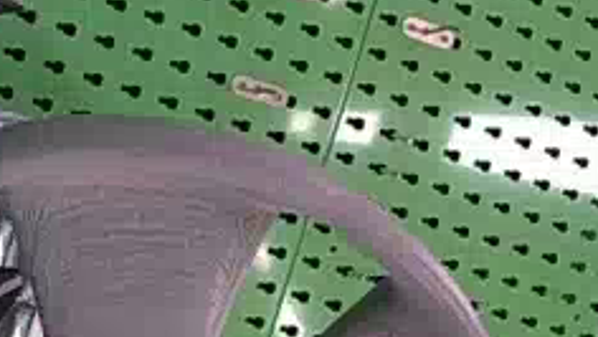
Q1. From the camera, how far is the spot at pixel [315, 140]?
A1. 73 centimetres.

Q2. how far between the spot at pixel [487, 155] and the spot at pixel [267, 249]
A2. ~34 centimetres

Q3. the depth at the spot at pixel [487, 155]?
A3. Its depth is about 79 centimetres.

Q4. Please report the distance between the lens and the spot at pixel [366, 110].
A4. Its depth is about 74 centimetres.

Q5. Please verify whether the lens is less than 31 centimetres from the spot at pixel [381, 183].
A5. no

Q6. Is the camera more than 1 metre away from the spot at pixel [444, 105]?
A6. no

